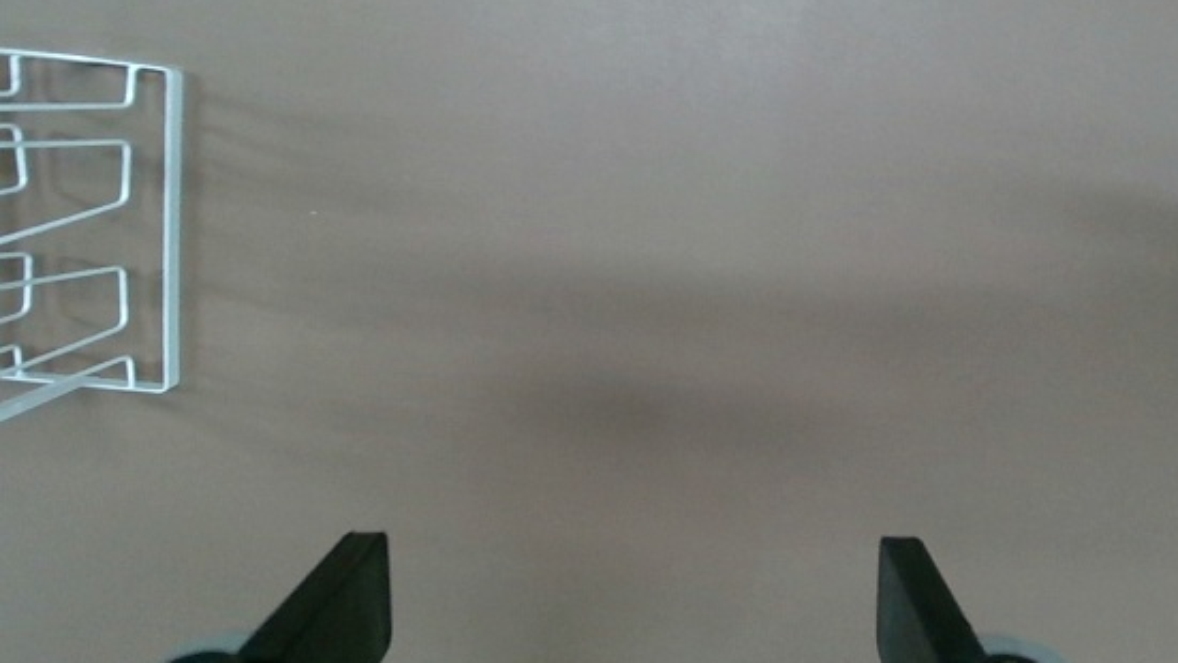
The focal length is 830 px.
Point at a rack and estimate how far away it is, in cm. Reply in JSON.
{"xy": [97, 238], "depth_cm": 57.2}
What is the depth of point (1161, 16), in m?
0.542
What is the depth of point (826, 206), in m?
0.565
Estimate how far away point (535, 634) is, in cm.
61.6
